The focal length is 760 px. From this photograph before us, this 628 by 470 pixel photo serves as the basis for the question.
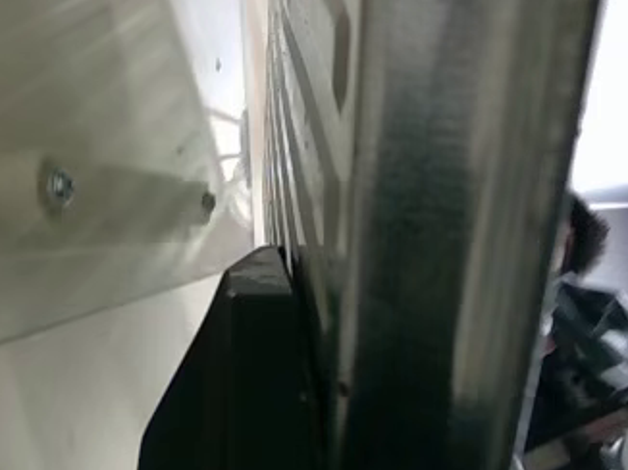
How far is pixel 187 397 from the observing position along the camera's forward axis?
0.068m

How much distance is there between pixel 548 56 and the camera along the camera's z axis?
4.9 cm

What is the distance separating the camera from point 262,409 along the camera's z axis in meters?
0.065

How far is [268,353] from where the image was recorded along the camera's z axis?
69 mm

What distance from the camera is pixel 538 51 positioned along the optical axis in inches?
1.93

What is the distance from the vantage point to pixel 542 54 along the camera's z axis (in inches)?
1.93

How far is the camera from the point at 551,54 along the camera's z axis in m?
0.049

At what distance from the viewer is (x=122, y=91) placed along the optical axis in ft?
0.685

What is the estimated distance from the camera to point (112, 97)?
20.1cm
